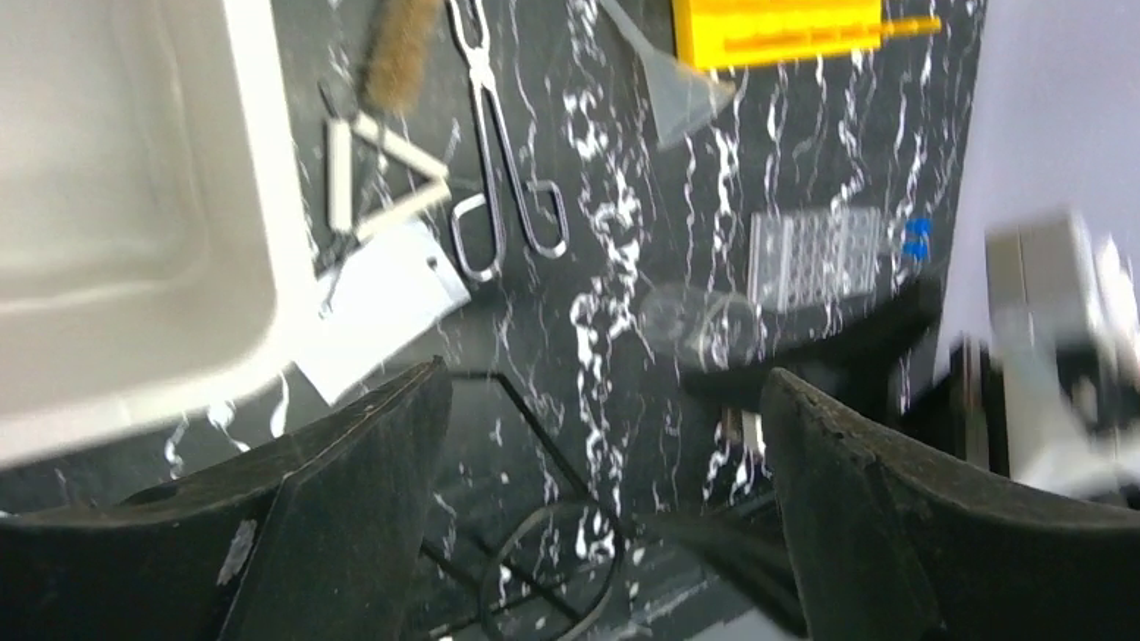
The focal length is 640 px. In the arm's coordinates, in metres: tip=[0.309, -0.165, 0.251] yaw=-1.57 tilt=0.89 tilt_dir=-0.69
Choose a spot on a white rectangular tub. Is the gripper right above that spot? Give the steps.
White rectangular tub: pixel (157, 282)
Going straight down, the gripper lands at: (329, 247)
Gap right in the picture ≈ -0.075 m
Gap up in the picture ≈ -0.007 m
Picture right, in the arm's axes = (cos(yaw), sin(yaw)) = (cos(-1.57), sin(-1.57)) = (0.001, -1.000)
Picture up, in the arm's axes = (-sin(yaw), cos(yaw)) = (1.000, 0.001)
Move = gap right * picture right + gap up * picture up = -0.075 * (0.001, -1.000) + (-0.007) * (1.000, 0.001) = (-0.007, 0.075) m
Goal = tip + move = (0.309, -0.165) + (-0.007, 0.075) = (0.302, -0.090) m
Length of the move = sqrt((-0.007)^2 + 0.075^2) = 0.075 m
Lined up (within 0.02 m)? 0.075 >= 0.02, so no
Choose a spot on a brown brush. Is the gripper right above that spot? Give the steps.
Brown brush: pixel (417, 3)
Going straight down, the gripper lands at: (329, 247)
Gap right in the picture ≈ 0.049 m
Gap up in the picture ≈ 0.120 m
Picture right, in the arm's axes = (cos(yaw), sin(yaw)) = (cos(-1.57), sin(-1.57)) = (0.001, -1.000)
Picture up, in the arm's axes = (-sin(yaw), cos(yaw)) = (1.000, 0.001)
Move = gap right * picture right + gap up * picture up = 0.049 * (0.001, -1.000) + 0.120 * (1.000, 0.001) = (0.120, -0.049) m
Goal = tip + move = (0.309, -0.165) + (0.120, -0.049) = (0.429, -0.214) m
Length of the move = sqrt(0.120^2 + (-0.049)^2) = 0.130 m
Lined up (within 0.02 m)? 0.130 >= 0.02, so no
